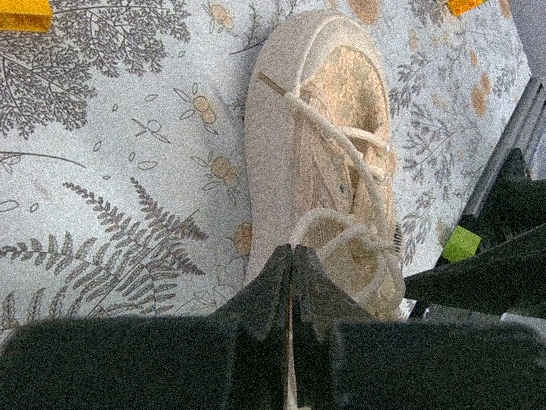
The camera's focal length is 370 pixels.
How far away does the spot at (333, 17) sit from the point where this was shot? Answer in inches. 8.2
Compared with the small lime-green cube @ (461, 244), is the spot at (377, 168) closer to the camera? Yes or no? yes
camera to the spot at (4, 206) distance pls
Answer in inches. 6.1
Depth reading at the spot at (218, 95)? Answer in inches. 8.6
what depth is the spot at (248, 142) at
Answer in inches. 8.3
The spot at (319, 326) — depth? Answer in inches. 2.8
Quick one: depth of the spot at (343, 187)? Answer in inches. 7.5
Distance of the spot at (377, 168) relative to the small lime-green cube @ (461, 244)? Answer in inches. 7.4
